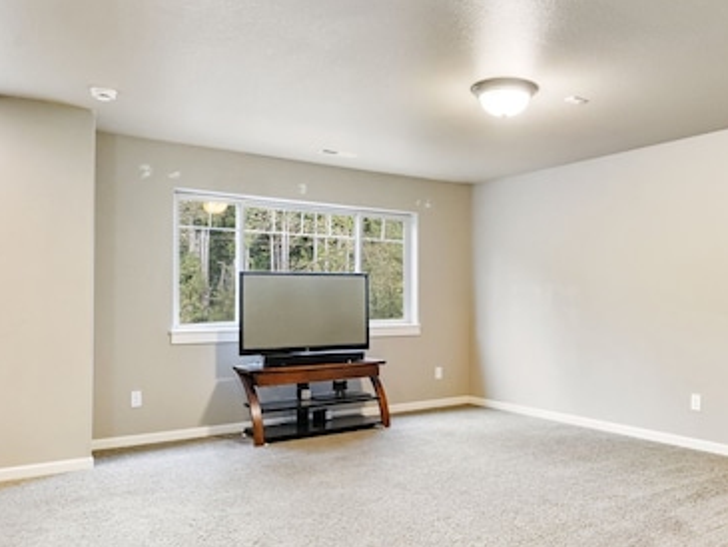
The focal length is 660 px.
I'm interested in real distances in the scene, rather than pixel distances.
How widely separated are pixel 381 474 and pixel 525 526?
1221 mm

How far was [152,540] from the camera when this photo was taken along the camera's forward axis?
3126mm

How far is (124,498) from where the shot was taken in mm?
3802

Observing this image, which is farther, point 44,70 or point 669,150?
point 669,150

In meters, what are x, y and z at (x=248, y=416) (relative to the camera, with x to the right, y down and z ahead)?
(-0.92, 1.17, 5.61)

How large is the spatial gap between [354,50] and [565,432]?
11.2 feet

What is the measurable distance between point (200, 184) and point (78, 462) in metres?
2.20

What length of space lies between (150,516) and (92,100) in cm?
246

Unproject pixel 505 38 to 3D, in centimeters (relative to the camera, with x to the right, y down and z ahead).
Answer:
(65, -107, 297)

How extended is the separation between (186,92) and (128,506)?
2296 millimetres

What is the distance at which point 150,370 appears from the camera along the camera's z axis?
525cm

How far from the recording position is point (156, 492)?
12.8ft

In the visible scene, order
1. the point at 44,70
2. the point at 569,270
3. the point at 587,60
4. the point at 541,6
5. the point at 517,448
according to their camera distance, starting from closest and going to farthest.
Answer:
the point at 541,6 < the point at 587,60 < the point at 44,70 < the point at 517,448 < the point at 569,270

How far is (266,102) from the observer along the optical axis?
4.18 m

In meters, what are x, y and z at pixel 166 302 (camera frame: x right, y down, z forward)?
(-1.46, 0.23, 5.34)

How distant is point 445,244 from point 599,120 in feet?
8.51

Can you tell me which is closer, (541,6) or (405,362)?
(541,6)

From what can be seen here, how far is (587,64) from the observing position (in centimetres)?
323

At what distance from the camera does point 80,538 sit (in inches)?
126

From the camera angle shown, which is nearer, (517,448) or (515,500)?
(515,500)

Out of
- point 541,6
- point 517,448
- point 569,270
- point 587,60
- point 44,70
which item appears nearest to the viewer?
point 541,6

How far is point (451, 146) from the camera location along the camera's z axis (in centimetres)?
511

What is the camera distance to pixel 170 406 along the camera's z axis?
531 centimetres
